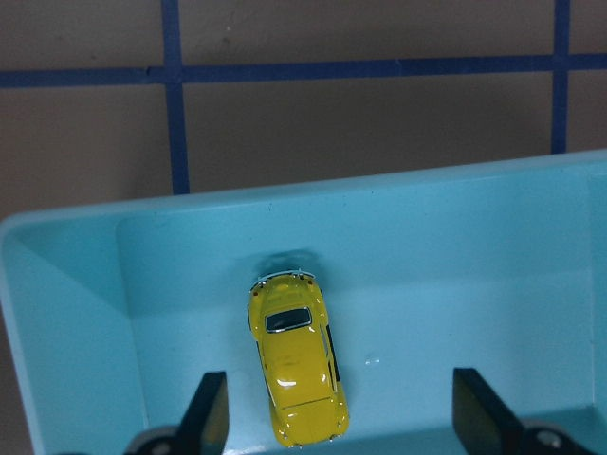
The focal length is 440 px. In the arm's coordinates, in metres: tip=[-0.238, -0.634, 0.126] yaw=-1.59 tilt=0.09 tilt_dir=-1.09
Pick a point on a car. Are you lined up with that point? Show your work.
Car: at (287, 310)
Going straight down, the gripper lands at: (315, 320)
Offset right in the picture ≈ -0.015 m
Offset up in the picture ≈ 0.006 m
Picture right, in the arm's axes = (cos(yaw), sin(yaw)) = (cos(-1.59), sin(-1.59)) = (-0.019, -1.000)
Picture up, in the arm's axes = (-sin(yaw), cos(yaw)) = (1.000, -0.019)
Move = offset right × picture right + offset up × picture up = -0.015 × (-0.019, -1.000) + 0.006 × (1.000, -0.019) = (0.006, 0.015) m
Target = tip + move = (-0.238, -0.634) + (0.006, 0.015) = (-0.232, -0.619) m
Distance to move = √(0.006² + 0.015²) = 0.016 m
Lined up (within 0.02 m)? 0.016 < 0.02, so yes
